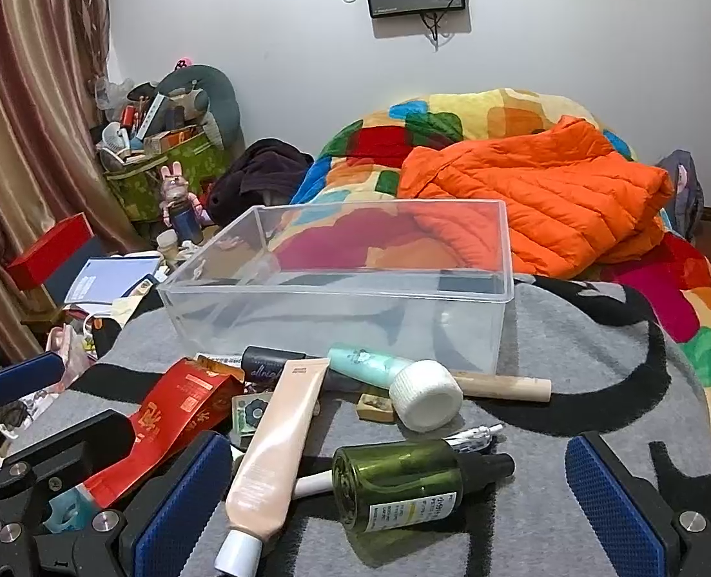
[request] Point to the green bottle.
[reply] column 405, row 487
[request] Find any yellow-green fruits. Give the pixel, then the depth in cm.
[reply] I can't tell, because I don't see any yellow-green fruits.
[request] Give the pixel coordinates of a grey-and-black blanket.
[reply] column 566, row 542
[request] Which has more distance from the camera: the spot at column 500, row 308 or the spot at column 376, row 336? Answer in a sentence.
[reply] Of the pair the spot at column 376, row 336 and the spot at column 500, row 308, the one farther out is the spot at column 376, row 336.
